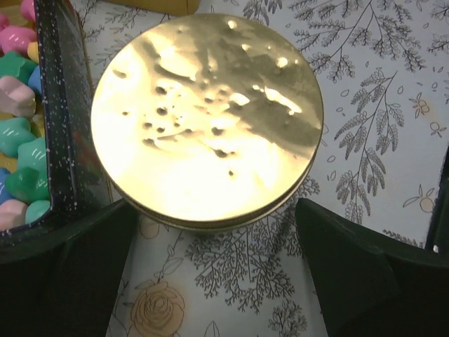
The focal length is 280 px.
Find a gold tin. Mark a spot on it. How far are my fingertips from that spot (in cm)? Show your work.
Where the fingertips would meet: at (216, 204), depth: about 14.9 cm
Gold tin: at (208, 105), depth: about 9.6 cm
Forward = object depth - fingertip depth = 9.6 - 14.9 = -5.3 cm
Right of the fingertips: about -0.2 cm
Down from the fingertips: about -4.1 cm
Straight-line distance = sqrt(forward^2 + right^2 + down^2) = sqrt((-5.3)^2 + (-0.2)^2 + (-4.1)^2) = 6.7 cm
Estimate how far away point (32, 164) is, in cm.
14.3
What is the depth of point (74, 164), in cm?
11.6
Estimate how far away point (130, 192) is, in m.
0.088
